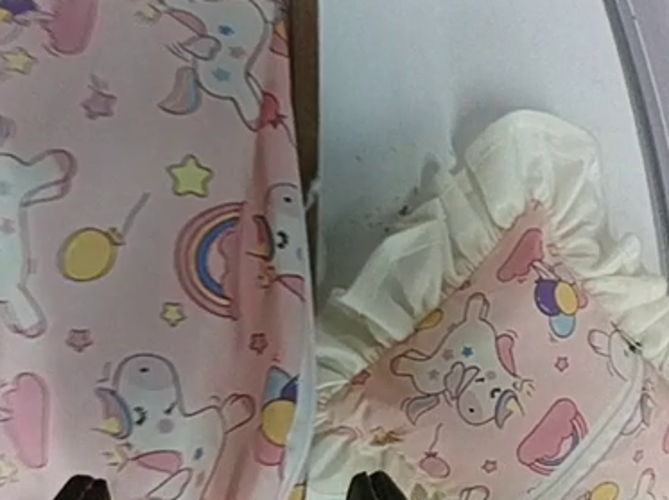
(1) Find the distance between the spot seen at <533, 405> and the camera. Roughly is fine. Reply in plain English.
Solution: Close to 10 in.
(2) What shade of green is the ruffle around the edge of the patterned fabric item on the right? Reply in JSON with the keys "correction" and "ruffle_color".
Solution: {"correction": "The ruffle is not green.", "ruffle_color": "white or cream"}
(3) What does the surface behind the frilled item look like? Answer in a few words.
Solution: A plain, pale whitish-grey surface
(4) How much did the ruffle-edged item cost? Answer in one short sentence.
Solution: The photo can't show what it cost.
